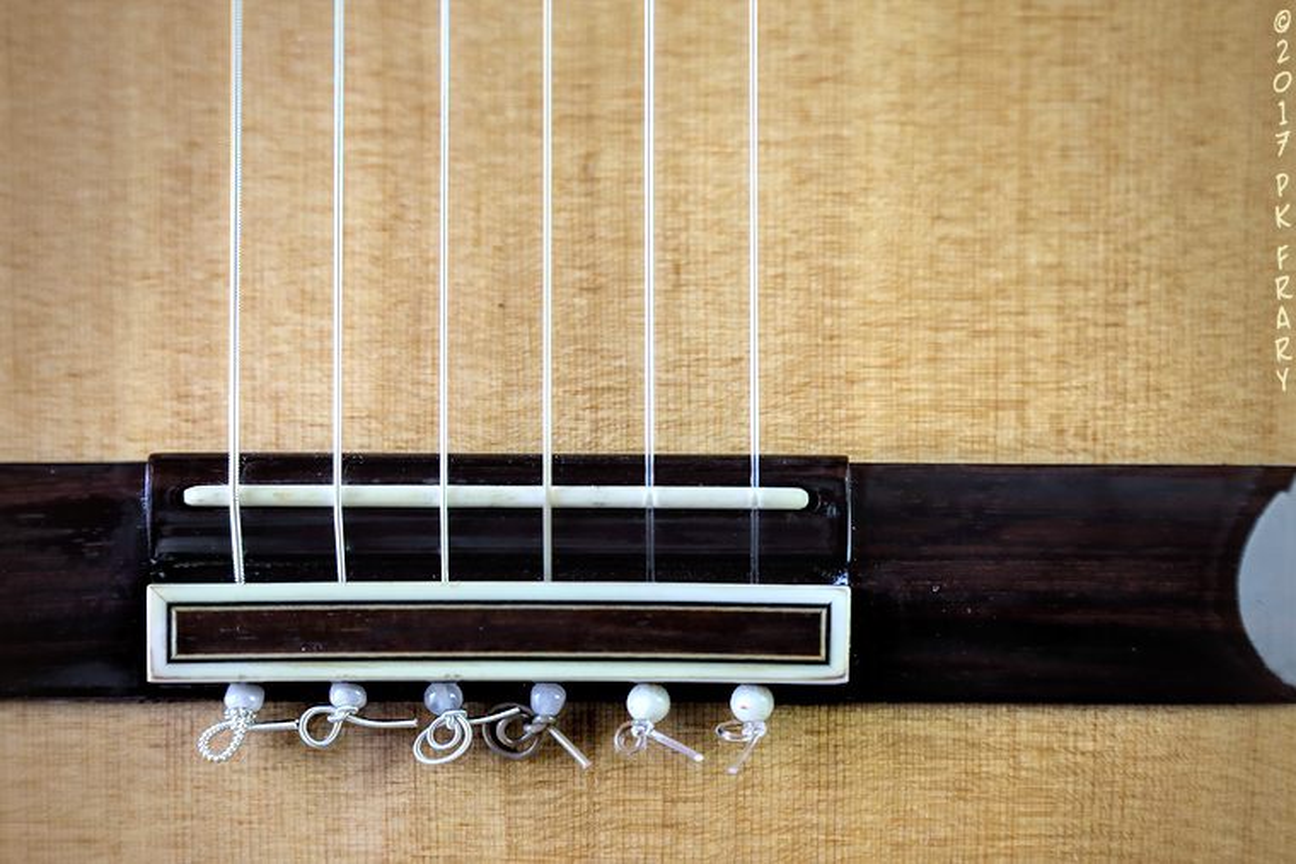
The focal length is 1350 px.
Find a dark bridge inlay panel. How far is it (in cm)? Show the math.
Location: (502, 633)
Edge pixels: (174, 633), (824, 633)
Size in the image = 824 - 174 = 650 px
Actual size ≈ 7.5 cm
Depth = focal length * actual size / size in the image = 1350 * 7.5 / 650 = 15.6 cm
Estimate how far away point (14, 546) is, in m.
0.16
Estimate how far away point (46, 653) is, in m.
0.16
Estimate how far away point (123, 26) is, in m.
0.17
